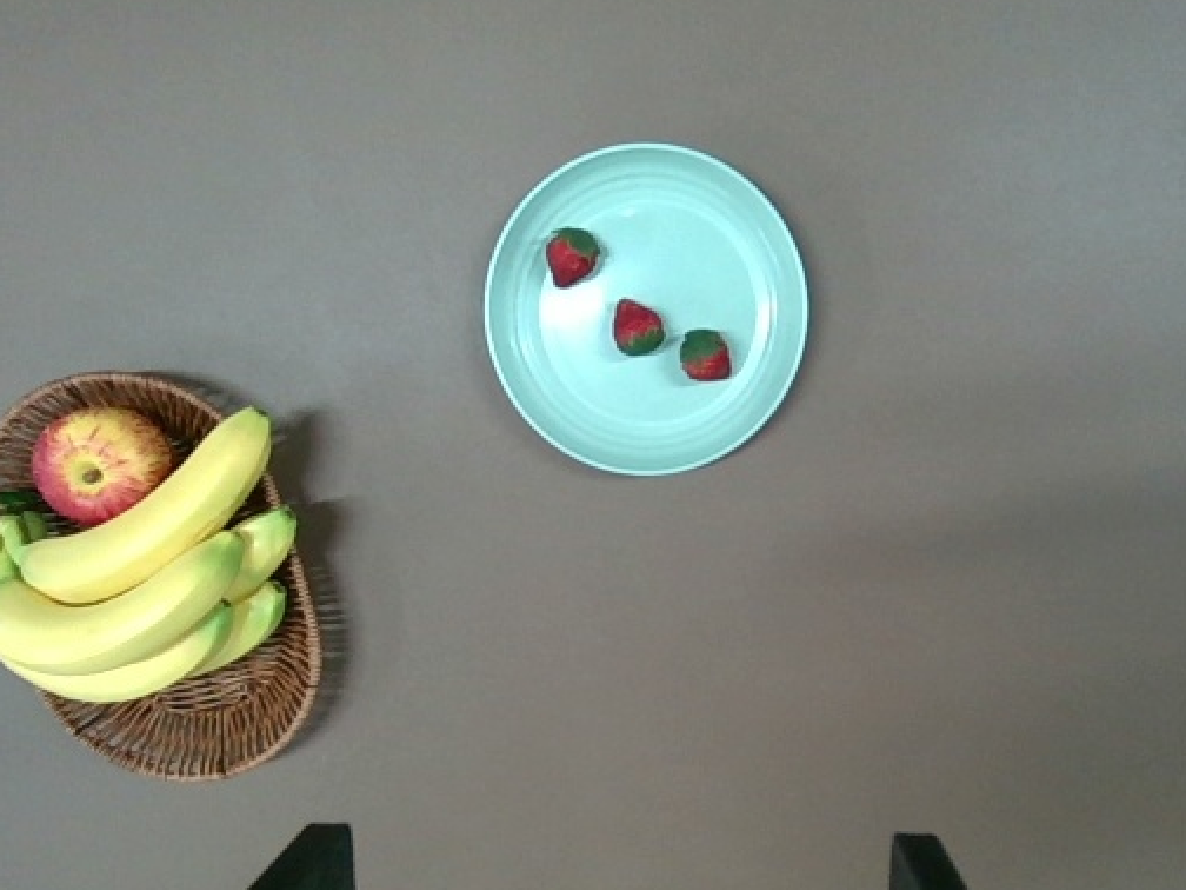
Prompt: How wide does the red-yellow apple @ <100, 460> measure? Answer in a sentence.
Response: The physical width of the red-yellow apple @ <100, 460> comes out to 7.5 cm.

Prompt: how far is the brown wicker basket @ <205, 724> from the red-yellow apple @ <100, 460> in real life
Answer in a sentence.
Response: The distance separating the red-yellow apple @ <100, 460> and the brown wicker basket @ <205, 724> is roughly 19.9 cm.

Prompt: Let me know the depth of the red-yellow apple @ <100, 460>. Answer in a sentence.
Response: From the lens, the red-yellow apple @ <100, 460> is about 54.0 cm away.

